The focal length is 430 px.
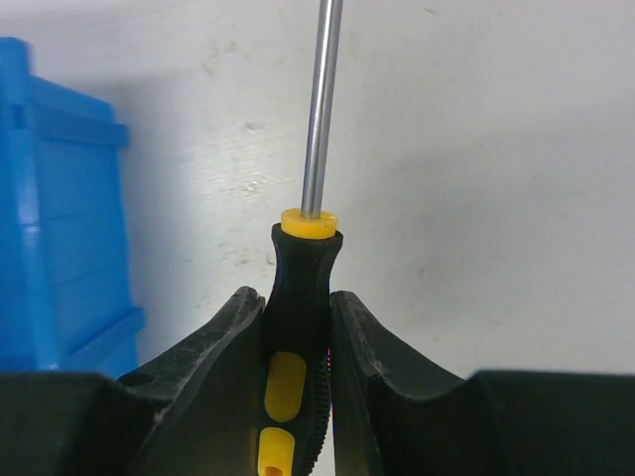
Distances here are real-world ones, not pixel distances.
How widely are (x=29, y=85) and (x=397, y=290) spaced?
0.845 feet

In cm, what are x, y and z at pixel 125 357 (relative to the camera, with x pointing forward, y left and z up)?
(30.3, 13.8, -8.6)

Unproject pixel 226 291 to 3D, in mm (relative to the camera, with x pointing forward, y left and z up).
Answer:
(325, 69, -40)

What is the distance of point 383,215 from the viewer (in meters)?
0.312

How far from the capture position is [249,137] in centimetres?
30.6

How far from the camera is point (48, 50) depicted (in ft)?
0.988

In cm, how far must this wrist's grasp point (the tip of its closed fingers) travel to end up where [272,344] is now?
3.2

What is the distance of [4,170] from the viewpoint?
31.3 cm

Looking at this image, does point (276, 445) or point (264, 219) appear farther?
point (264, 219)

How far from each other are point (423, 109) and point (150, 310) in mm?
251

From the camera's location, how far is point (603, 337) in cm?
32.0

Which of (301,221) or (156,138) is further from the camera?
(156,138)

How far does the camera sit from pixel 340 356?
9.9 cm

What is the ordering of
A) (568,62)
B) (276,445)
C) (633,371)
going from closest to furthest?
(276,445), (568,62), (633,371)

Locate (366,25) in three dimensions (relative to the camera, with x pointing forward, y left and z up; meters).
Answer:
(0.292, -0.033, 0.144)

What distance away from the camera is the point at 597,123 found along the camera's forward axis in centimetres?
29.7

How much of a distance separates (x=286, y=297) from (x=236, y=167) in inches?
8.19

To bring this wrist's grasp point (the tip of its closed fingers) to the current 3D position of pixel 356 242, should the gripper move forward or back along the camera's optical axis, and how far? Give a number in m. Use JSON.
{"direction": "forward", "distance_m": 0.167}

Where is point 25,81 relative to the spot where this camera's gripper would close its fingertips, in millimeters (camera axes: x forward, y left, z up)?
(53, 134, 94)

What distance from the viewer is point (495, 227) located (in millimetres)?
310

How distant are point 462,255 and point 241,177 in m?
0.170

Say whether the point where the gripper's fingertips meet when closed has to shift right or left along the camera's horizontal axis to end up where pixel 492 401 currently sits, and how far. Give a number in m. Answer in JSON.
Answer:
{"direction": "right", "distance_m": 0.021}

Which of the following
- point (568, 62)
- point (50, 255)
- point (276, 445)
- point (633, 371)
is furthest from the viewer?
point (633, 371)

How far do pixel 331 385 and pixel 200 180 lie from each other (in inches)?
9.10

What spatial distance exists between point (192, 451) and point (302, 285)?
0.210ft

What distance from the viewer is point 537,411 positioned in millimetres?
32
